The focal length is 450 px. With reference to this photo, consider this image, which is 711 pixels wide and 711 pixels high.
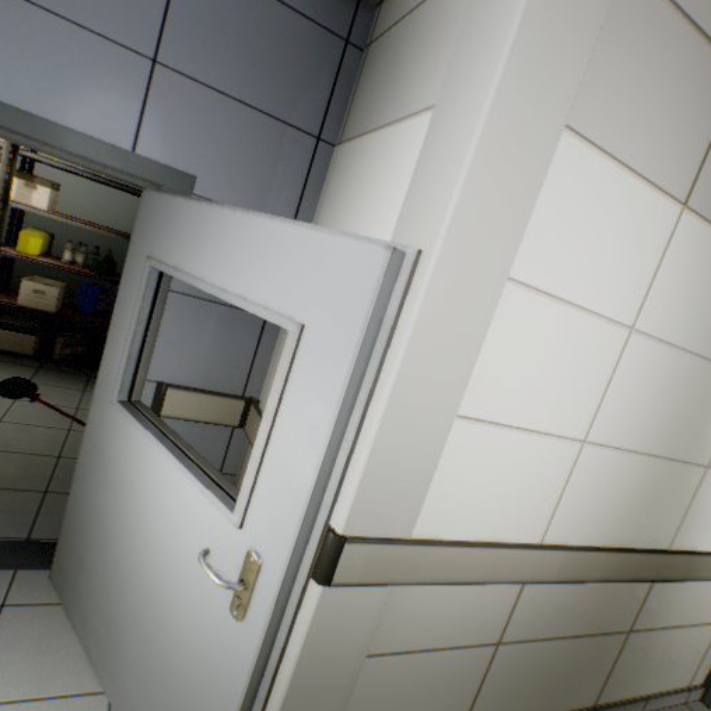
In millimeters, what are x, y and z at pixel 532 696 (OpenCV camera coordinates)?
(888, 1719, 2294)

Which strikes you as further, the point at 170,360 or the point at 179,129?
the point at 170,360

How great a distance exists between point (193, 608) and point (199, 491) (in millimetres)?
387

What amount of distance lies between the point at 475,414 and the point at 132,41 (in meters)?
2.13

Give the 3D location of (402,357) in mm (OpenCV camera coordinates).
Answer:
(141, 6, 1384)

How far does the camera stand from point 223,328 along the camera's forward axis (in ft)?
7.88

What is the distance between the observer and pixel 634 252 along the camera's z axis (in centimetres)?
172

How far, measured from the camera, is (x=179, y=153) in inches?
82.6

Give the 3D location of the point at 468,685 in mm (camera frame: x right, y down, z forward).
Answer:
(504, 1487, 2043)

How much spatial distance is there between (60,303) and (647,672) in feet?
19.4

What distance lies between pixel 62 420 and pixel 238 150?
3.12 m

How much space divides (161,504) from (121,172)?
148 cm

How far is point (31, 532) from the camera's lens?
2.56m

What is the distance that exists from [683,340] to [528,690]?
6.05 ft

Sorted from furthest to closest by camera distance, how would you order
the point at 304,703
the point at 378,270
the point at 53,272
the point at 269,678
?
the point at 53,272 → the point at 304,703 → the point at 269,678 → the point at 378,270

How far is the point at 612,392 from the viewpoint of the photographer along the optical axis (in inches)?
74.7

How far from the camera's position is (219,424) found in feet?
8.14

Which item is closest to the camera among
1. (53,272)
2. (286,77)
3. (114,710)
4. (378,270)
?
(378,270)

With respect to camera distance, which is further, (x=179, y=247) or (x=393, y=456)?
(x=179, y=247)

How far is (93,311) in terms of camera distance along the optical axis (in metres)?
4.91

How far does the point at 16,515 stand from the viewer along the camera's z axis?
2.65m

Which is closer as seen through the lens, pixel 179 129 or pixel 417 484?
pixel 417 484

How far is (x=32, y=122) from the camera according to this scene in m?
1.82
